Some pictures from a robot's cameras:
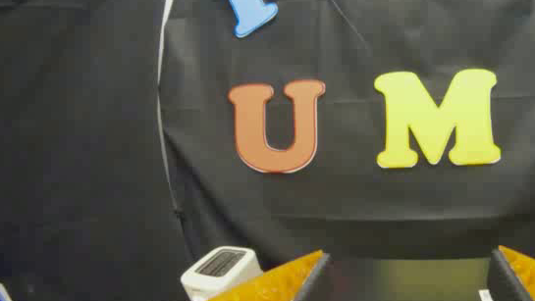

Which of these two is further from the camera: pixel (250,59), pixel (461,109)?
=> pixel (250,59)
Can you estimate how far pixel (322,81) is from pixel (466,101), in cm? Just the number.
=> 42.7
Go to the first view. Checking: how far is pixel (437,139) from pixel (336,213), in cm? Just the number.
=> 37.5
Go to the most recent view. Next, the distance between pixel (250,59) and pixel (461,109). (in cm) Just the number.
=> 69.1
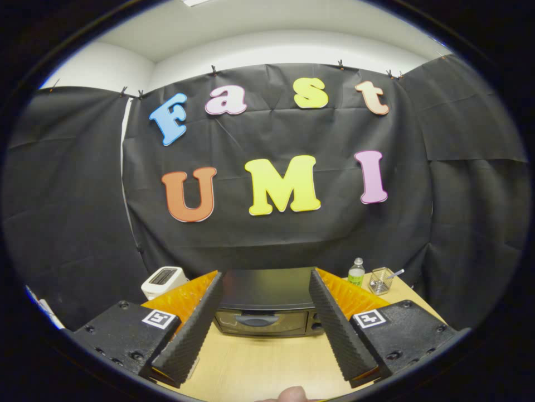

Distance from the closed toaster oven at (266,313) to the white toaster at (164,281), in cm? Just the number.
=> 42.6
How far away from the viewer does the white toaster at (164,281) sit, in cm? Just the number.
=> 53.1
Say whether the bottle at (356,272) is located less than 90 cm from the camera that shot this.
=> Yep.
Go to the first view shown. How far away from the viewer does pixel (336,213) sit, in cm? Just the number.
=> 88.2
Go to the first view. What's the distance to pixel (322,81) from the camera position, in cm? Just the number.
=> 91.3
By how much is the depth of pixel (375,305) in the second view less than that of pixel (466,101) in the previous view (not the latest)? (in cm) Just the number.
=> 65.7
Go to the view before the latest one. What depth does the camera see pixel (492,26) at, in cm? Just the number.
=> 68.1
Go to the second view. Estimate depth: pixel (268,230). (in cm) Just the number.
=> 85.6
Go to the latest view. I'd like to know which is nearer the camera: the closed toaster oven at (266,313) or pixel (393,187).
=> closed toaster oven at (266,313)
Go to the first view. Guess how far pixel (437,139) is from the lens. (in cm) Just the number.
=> 76.6
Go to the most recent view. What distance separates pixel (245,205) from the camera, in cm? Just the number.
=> 87.0
